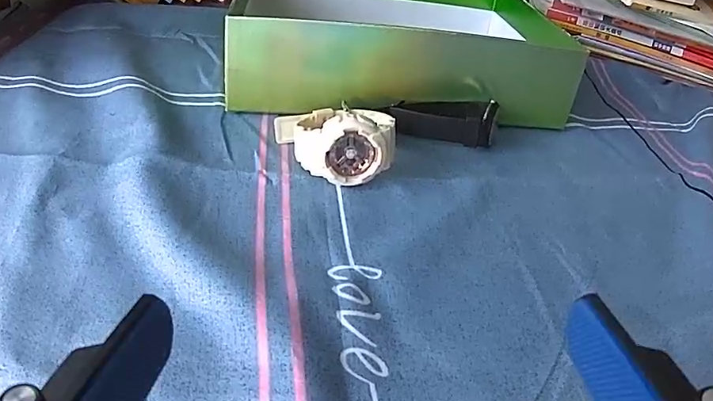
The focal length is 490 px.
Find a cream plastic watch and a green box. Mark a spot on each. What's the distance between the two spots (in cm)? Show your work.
Cream plastic watch: pixel (347, 147), depth ~ 28.0 cm
Green box: pixel (316, 33), depth ~ 31.4 cm
Gap across the image ~ 7.9 cm
Depth gap = 31.4 - 28.0 = 3.4 cm
Distance = sqrt(gap across the image**2 + depth gap**2) = sqrt(7.9**2 + 3.4**2) = 8.6 cm
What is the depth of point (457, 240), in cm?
26.2
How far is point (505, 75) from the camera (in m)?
0.349
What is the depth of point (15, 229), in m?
0.215
